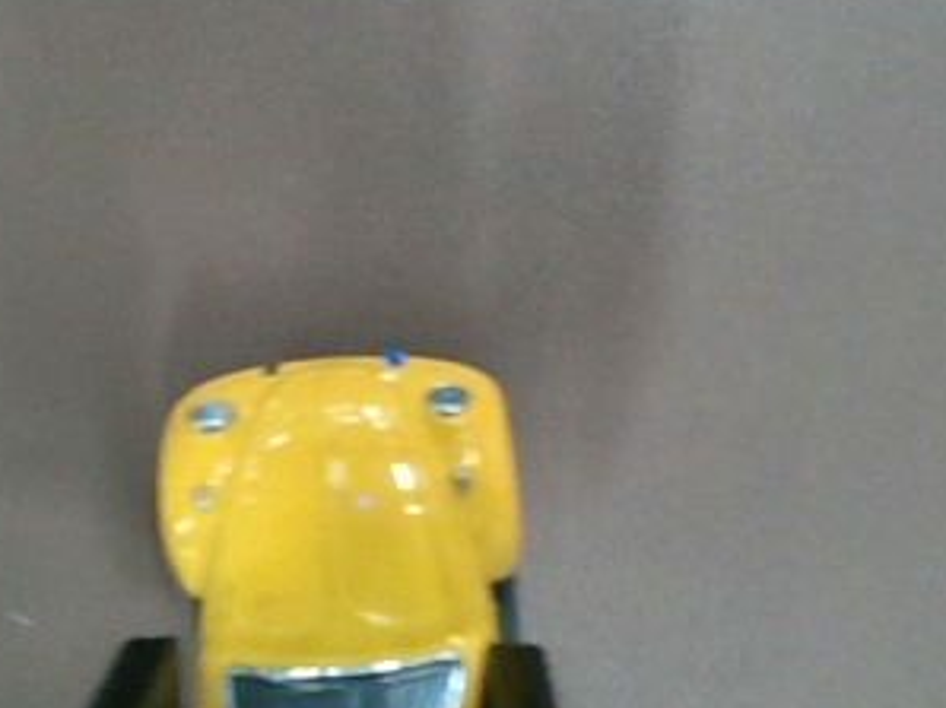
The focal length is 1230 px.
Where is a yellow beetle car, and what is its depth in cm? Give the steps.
Location: (341, 512)
Opposite edges: (198, 687), (484, 687)
Size in pixels = 484 - 198 = 286 px
True size ≈ 3.3 cm
Distance = focal length * true size / size in pixels = 1230 * 3.3 / 286 = 14.2 cm
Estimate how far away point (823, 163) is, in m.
0.169
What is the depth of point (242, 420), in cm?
15.5
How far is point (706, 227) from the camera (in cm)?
17.0
